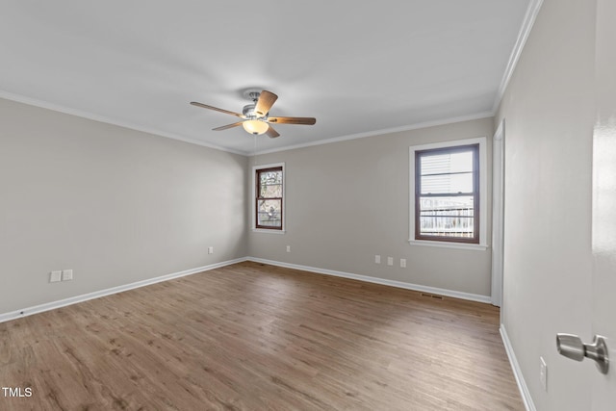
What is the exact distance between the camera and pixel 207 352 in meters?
2.27

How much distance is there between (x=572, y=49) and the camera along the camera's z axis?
44.7 inches

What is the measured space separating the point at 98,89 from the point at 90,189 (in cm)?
151

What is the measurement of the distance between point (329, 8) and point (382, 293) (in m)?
3.54

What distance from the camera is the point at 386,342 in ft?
8.04

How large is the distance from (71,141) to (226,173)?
256cm

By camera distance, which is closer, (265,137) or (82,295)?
(82,295)

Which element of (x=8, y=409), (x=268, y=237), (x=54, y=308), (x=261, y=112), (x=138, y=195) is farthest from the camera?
(x=268, y=237)

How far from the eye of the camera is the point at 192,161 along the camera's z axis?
4.87 m

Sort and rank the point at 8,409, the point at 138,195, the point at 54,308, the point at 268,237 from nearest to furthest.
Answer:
the point at 8,409 → the point at 54,308 → the point at 138,195 → the point at 268,237

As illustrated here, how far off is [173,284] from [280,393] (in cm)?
316

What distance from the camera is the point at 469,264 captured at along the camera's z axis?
355 centimetres

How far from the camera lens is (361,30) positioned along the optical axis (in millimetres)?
1861

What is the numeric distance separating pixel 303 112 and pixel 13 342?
13.0 feet

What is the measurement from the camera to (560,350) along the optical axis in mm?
583

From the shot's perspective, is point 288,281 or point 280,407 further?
point 288,281

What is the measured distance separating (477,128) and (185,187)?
492 centimetres

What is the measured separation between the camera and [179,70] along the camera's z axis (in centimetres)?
241

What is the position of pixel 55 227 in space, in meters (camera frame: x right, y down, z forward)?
(-3.30, 0.29, 3.26)

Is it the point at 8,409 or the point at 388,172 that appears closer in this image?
the point at 8,409

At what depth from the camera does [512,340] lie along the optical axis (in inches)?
84.0

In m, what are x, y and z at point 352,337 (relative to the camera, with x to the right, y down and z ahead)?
(0.45, 1.34, 2.53)

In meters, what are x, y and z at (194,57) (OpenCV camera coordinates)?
(-0.99, -1.30, 2.20)
